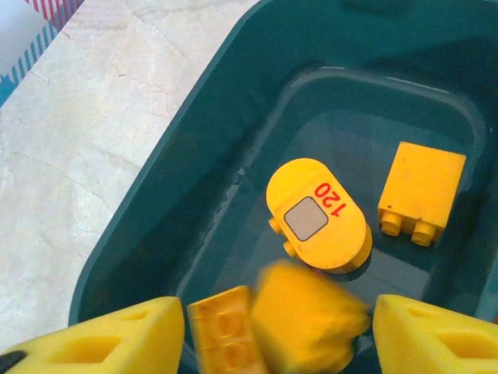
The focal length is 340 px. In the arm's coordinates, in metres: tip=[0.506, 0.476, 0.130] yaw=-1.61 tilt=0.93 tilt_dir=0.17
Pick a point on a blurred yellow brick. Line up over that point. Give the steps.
Blurred yellow brick: at (306, 319)
Spot straight below the gripper: (315, 325)
Error right in the image ≈ -0.004 m
Error up in the image ≈ 0.004 m
Image right, in the arm's axes = (cos(yaw), sin(yaw)) = (cos(-1.61), sin(-1.61)) = (-0.039, -0.999)
Image up, in the arm's axes = (-sin(yaw), cos(yaw)) = (0.999, -0.039)
Move = error right × image right + error up × image up = -0.004 × (-0.039, -0.999) + 0.004 × (0.999, -0.039) = (0.004, 0.004) m
Target = tip + move = (0.506, 0.476) + (0.004, 0.004) = (0.510, 0.480) m
Length of the move = √(0.004² + 0.004²) = 0.006 m
Lined up before moving (within 0.02 m)? 0.006 < 0.02, so yes
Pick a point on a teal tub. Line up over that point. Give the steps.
Teal tub: at (148, 202)
Spot straight below the gripper: (315, 325)
Error right in the image ≈ -0.084 m
Error up in the image ≈ 0.062 m
Image right, in the arm's axes = (cos(yaw), sin(yaw)) = (cos(-1.61), sin(-1.61)) = (-0.039, -0.999)
Image up, in the arm's axes = (-sin(yaw), cos(yaw)) = (0.999, -0.039)
Move = error right × image right + error up × image up = -0.084 × (-0.039, -0.999) + 0.062 × (0.999, -0.039) = (0.065, 0.081) m
Target = tip + move = (0.506, 0.476) + (0.065, 0.081) = (0.571, 0.557) m
Length of the move = √(0.065² + 0.081²) = 0.104 m
Lined up before moving (within 0.02 m)? 0.104 ≥ 0.02, so no
